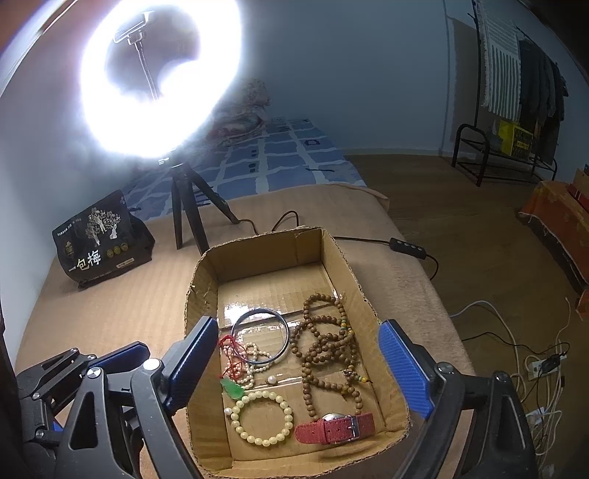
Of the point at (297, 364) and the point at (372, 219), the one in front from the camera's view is the point at (297, 364).
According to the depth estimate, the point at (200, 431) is 5 inches from the camera.
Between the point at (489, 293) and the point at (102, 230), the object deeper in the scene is the point at (489, 293).
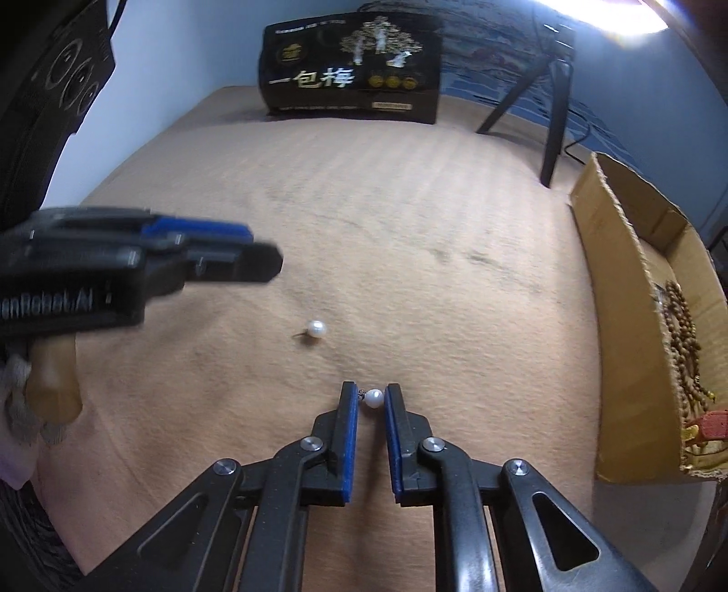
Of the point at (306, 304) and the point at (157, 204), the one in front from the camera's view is the point at (306, 304).
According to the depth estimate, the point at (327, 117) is 12 inches from the camera.
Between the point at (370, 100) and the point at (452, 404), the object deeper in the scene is the point at (370, 100).
